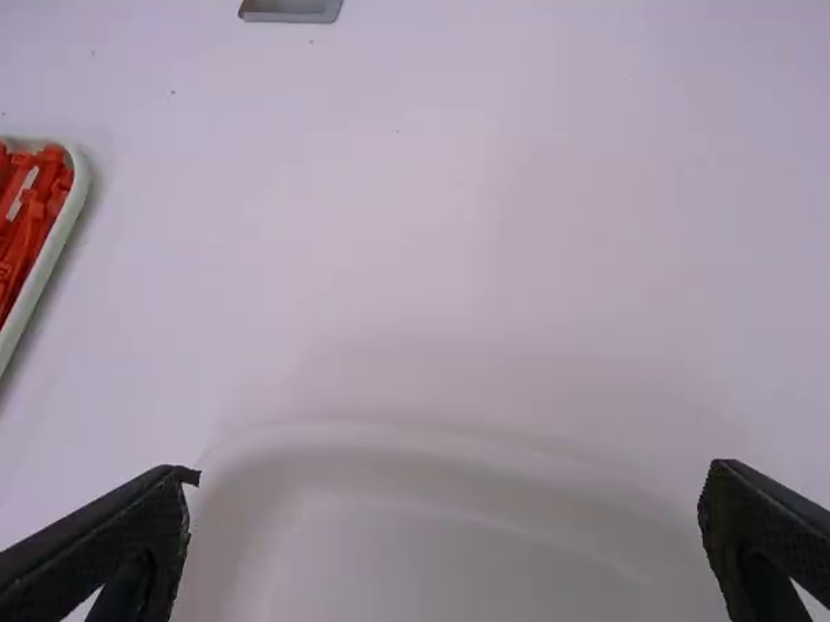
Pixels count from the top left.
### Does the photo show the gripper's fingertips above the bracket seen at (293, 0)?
no

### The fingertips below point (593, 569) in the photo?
no

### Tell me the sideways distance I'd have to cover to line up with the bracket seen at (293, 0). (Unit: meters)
left: 0.098

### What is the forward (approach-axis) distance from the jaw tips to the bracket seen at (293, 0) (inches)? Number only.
12.6

